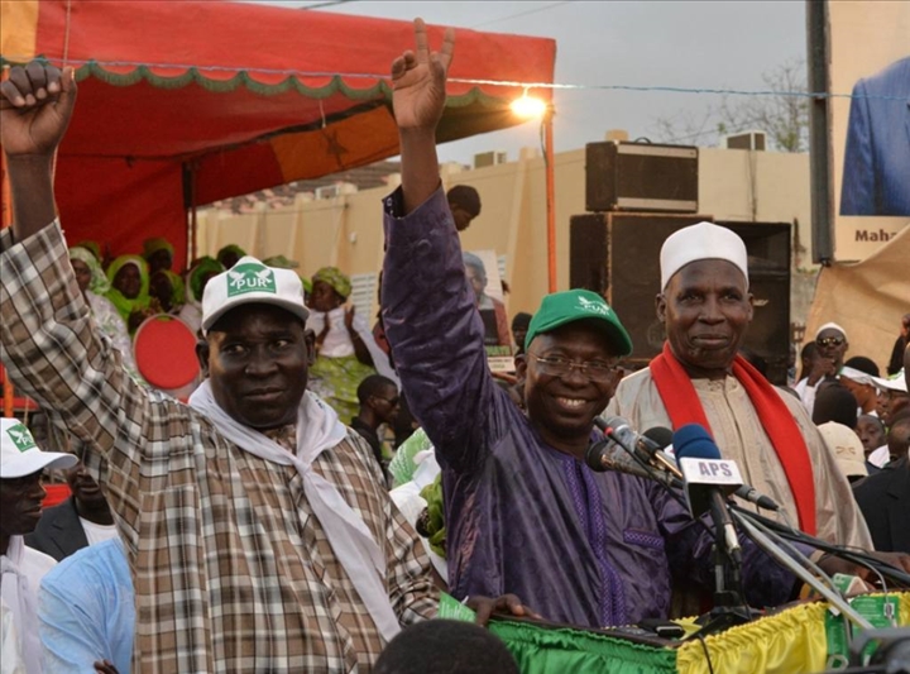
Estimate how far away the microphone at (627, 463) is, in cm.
334.2
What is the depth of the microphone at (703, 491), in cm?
295.1
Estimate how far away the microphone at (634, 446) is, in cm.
322.7
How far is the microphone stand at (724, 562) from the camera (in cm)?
310.2
